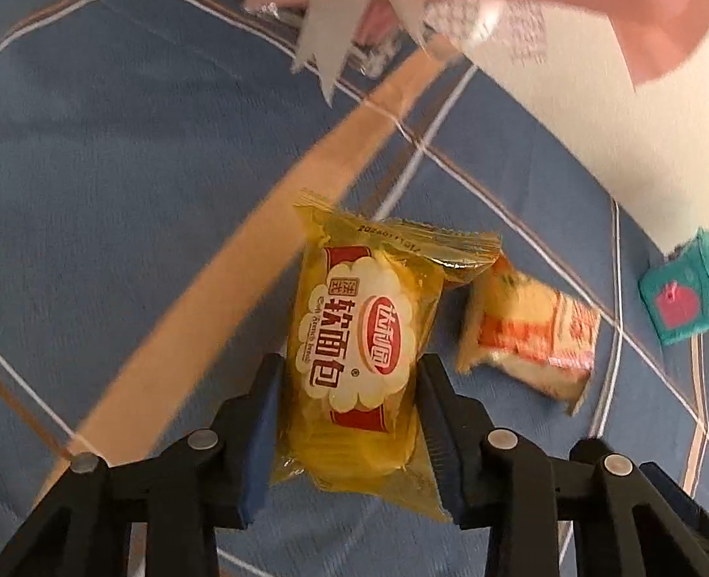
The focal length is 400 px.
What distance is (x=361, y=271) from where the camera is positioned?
0.349ft

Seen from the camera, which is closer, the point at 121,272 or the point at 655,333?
the point at 121,272

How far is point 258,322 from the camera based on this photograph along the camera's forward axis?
14.7 cm

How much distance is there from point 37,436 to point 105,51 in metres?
0.186

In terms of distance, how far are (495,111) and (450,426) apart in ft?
0.924

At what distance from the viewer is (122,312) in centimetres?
12.5

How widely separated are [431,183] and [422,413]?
0.481 ft

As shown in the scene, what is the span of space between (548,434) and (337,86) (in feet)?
0.757

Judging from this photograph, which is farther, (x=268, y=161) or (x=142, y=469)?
(x=268, y=161)

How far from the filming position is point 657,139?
0.277m

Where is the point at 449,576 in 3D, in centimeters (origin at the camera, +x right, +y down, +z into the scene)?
(4.3, 13.0, 14.2)

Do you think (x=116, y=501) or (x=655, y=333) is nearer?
(x=116, y=501)

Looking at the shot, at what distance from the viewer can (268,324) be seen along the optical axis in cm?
14.8

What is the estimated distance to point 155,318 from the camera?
13.0 cm

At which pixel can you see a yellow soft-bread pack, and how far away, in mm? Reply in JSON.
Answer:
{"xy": [356, 330], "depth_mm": 101}

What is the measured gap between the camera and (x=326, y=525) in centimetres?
13.1

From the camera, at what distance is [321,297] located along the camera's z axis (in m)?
0.106

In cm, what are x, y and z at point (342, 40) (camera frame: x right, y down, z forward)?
(-0.5, -10.6, 14.8)
